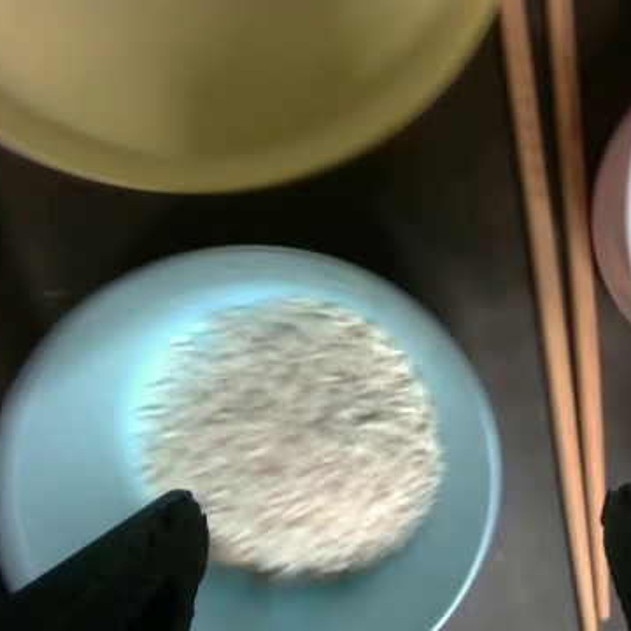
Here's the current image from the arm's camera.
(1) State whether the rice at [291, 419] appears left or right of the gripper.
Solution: Left.
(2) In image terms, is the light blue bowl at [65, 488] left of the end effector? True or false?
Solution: True.
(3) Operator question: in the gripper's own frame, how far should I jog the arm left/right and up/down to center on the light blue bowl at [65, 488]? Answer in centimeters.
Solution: 9.4 cm to the left, 4.2 cm down.
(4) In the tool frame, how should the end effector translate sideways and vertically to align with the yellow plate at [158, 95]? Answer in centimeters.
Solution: 7.1 cm to the left, 5.7 cm up.
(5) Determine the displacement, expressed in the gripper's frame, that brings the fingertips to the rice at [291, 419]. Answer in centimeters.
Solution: 3.3 cm to the left, 3.5 cm down, 7.5 cm forward.
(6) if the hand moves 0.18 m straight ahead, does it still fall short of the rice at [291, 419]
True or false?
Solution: False.
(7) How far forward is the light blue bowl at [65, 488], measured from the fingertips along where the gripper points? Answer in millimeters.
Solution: About 51 mm.
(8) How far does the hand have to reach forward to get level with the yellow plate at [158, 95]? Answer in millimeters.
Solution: About 109 mm.
